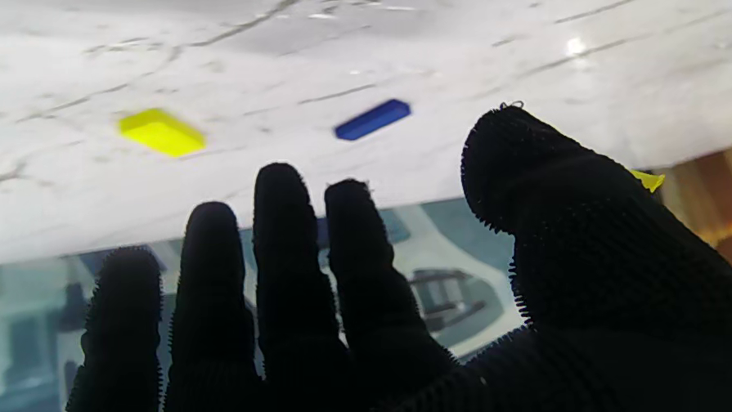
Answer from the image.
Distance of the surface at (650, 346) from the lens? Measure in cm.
5.3 centimetres

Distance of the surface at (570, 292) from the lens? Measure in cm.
6.3 centimetres

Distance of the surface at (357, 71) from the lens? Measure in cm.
18.4 centimetres

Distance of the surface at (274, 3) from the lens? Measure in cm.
13.1 centimetres

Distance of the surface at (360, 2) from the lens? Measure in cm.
14.1 centimetres

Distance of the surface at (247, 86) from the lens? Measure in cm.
17.4 centimetres

